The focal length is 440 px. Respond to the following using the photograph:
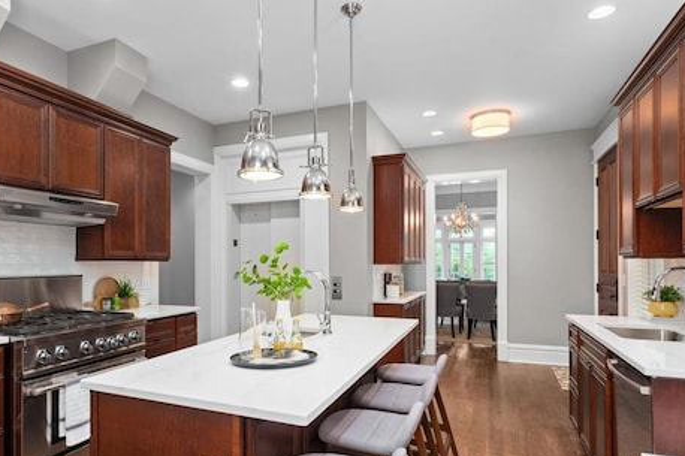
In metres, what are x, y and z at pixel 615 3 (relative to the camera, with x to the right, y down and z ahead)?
(1.73, -1.43, 3.18)

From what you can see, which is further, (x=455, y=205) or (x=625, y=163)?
(x=455, y=205)

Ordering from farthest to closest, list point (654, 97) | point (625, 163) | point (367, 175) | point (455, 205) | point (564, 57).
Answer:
point (455, 205) → point (367, 175) → point (564, 57) → point (625, 163) → point (654, 97)

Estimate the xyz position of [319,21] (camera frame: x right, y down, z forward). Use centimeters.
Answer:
(-18, -142, 319)

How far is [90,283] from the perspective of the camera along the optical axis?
11.4ft

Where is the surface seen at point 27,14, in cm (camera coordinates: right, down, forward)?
(-210, -142, 284)

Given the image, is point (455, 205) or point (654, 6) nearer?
point (654, 6)

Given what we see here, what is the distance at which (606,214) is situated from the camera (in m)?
5.33

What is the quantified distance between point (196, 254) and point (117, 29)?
8.96 ft

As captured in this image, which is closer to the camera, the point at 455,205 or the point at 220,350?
the point at 220,350

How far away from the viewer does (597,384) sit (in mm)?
2696

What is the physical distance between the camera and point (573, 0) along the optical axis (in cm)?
312

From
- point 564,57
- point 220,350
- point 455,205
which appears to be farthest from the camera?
point 455,205

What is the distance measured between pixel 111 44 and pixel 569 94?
4.28 m

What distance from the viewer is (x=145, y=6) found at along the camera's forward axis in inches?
113

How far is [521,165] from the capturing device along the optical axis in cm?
630

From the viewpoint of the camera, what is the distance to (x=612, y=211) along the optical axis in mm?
5046

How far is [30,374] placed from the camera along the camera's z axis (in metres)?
2.25

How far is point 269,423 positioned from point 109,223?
251 cm

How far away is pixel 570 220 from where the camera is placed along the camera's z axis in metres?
6.06

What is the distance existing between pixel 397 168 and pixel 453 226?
4.37 m

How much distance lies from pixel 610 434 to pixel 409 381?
1053mm

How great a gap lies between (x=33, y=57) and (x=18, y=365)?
2228 mm
